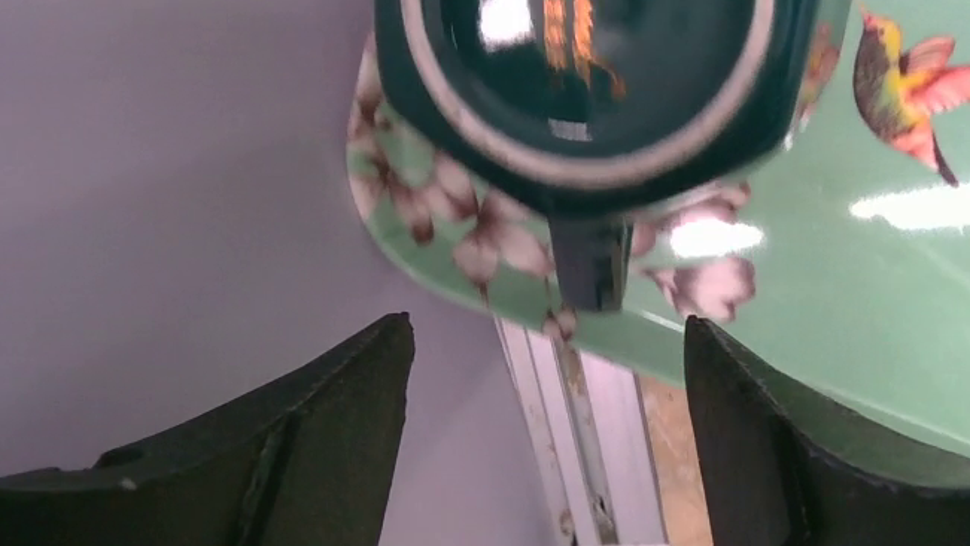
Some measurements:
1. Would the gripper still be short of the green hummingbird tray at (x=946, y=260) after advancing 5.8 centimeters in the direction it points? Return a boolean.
False
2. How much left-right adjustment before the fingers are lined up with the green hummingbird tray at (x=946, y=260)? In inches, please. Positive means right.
+4.7
